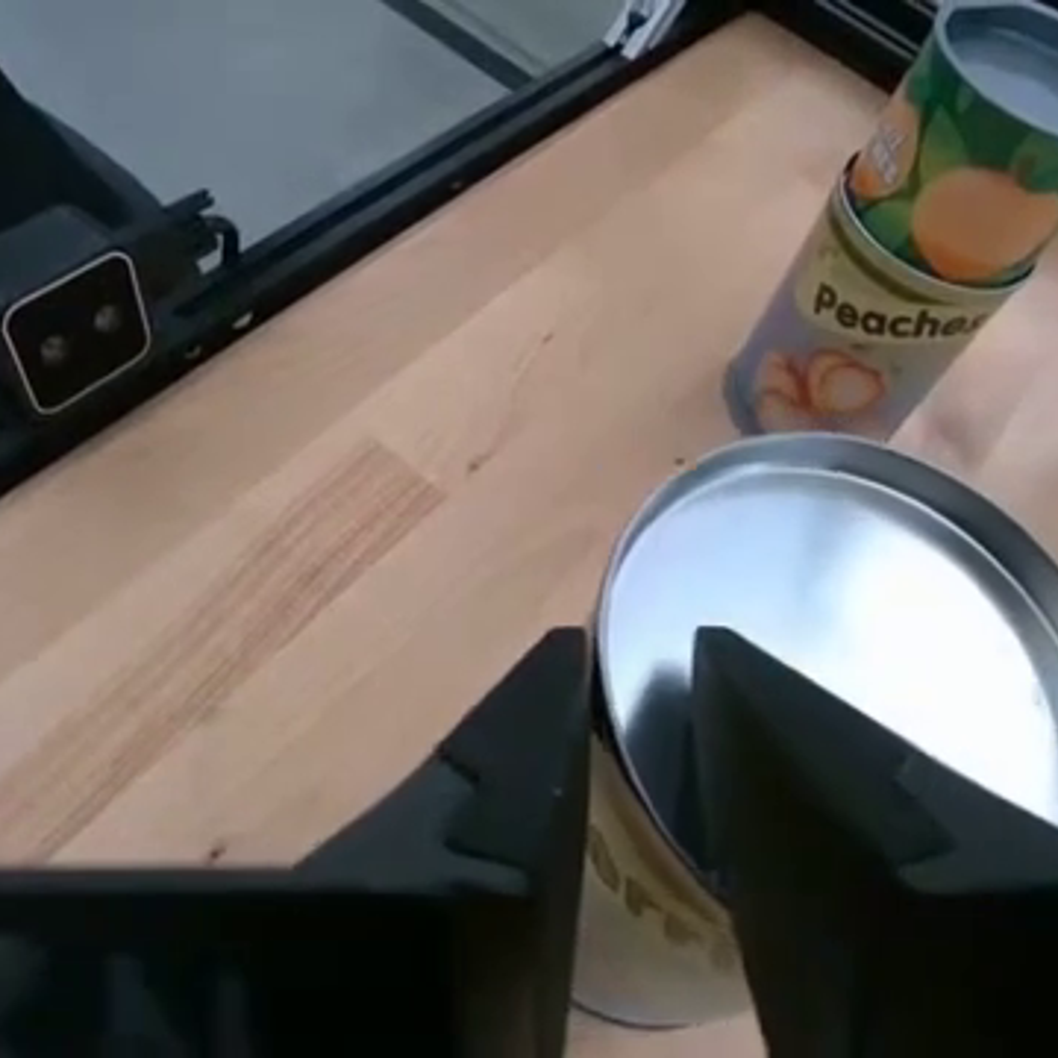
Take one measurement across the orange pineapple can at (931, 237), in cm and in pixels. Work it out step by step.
Physical size: about 6.1 cm
Endpoints: (839, 184), (1018, 287)
Size in pixels = sqrt((1018 - 839)^2 + (287 - 184)^2) = 207 px
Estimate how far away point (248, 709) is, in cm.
27.2
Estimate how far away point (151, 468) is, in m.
0.305
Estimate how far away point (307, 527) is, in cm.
30.5
